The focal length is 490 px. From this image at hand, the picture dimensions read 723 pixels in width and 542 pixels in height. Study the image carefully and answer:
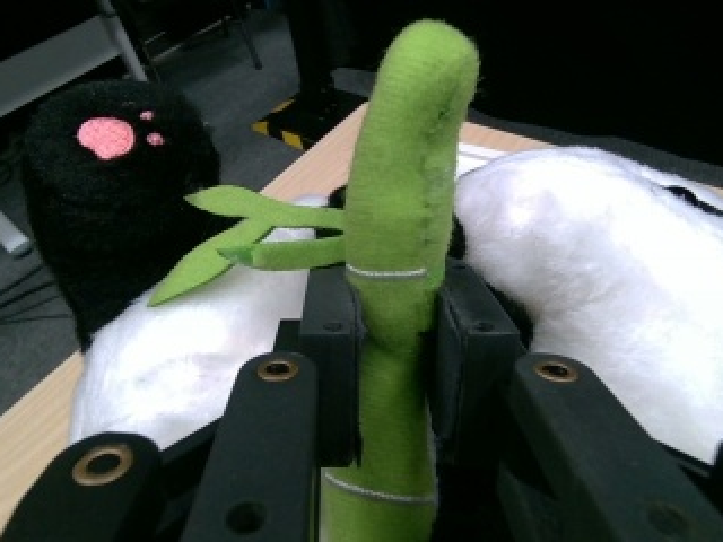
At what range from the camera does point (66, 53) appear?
1.78 metres

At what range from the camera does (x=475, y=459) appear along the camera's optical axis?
0.08 meters

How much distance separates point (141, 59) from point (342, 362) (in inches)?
94.66

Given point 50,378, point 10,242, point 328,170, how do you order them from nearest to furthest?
point 50,378 → point 328,170 → point 10,242

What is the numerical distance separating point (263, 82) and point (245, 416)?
2270 millimetres

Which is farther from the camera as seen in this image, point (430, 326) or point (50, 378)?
point (50, 378)

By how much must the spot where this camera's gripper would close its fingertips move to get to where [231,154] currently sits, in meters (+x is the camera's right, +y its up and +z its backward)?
(-0.484, 0.435, -1.672)

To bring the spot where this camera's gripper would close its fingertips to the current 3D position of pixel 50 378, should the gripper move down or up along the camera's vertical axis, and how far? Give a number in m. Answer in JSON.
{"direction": "down", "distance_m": 0.093}

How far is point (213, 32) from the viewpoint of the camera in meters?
2.56

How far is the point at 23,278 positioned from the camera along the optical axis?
1.46 metres

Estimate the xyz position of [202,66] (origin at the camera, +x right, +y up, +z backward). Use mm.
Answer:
(-760, 974, -2305)

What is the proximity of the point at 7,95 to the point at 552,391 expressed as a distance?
213.3 centimetres

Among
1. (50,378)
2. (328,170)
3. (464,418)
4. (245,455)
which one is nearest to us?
(245,455)

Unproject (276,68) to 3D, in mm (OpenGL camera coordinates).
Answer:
(-384, 913, -2198)

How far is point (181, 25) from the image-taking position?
246.3 cm

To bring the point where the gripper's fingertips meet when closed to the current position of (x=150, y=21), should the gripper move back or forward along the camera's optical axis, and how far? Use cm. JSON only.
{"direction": "forward", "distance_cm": 221.4}

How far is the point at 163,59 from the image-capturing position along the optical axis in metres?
2.40

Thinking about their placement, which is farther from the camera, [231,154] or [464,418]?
[231,154]

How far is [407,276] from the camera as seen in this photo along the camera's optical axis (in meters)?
0.09

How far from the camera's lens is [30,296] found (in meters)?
1.41

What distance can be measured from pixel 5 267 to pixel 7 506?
4.671 feet

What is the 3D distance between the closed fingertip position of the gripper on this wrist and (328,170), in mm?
508

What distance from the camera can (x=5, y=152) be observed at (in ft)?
6.42

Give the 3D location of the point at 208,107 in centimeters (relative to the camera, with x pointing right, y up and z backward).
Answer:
(-64.0, 68.6, -203.1)

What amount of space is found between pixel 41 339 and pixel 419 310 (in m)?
1.51

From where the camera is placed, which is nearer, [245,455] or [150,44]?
[245,455]

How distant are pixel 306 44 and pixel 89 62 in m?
0.88
